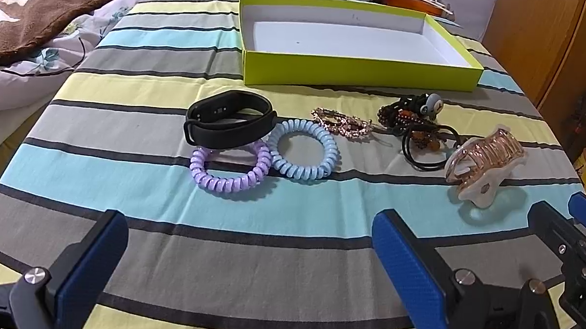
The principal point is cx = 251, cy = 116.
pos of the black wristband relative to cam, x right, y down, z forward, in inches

(-1.2, 0.1, 7.7)

